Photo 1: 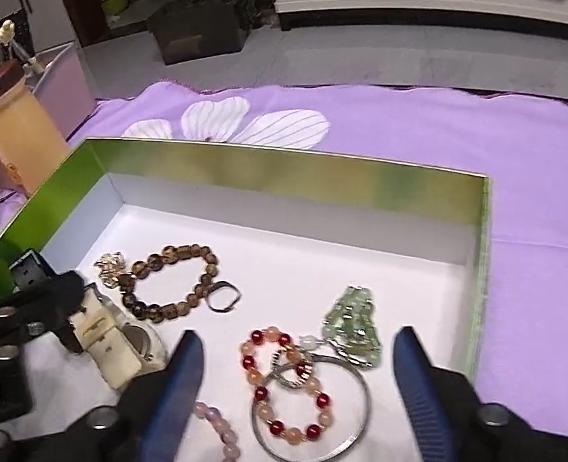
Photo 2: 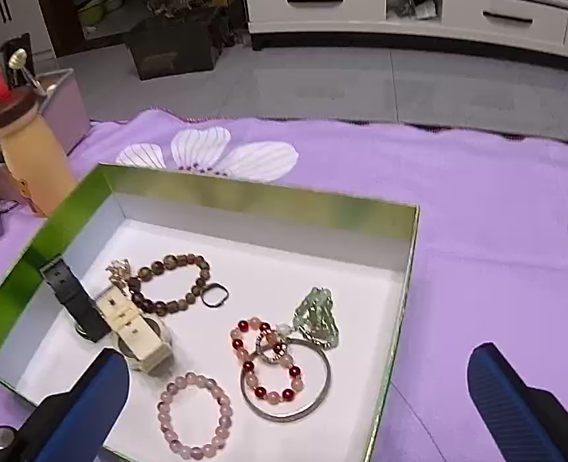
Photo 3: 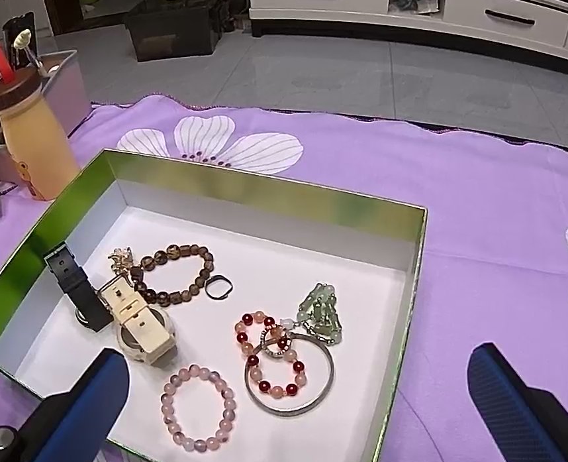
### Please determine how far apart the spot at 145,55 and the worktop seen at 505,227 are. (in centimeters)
173.5 centimetres

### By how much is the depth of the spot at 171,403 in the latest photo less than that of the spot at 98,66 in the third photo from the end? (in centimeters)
165.5 centimetres

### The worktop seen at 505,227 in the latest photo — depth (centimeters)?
34.5 centimetres

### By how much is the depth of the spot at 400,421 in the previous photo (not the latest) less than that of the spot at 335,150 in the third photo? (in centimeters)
19.8 centimetres

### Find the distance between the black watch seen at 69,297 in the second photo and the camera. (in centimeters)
26.0 centimetres

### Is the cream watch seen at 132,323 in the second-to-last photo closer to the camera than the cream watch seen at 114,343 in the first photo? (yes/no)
no

